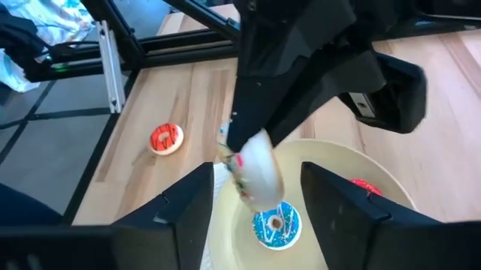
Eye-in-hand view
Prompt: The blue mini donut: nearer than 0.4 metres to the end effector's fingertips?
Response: Yes.

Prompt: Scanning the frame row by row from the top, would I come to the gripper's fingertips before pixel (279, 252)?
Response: Yes.

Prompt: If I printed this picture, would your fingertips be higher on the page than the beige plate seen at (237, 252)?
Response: Yes.

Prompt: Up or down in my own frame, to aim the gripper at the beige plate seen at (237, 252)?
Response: Down.

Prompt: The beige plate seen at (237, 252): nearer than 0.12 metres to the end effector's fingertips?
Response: No.

